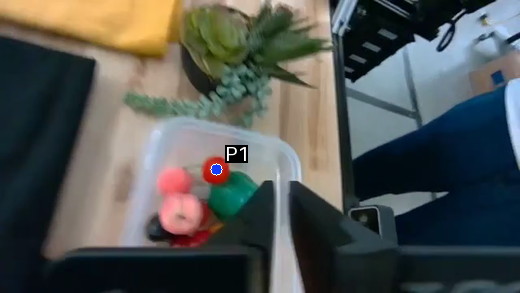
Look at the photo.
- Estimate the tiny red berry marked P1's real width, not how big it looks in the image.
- I'd put it at 23mm.
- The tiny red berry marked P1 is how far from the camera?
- About 224mm from the camera.
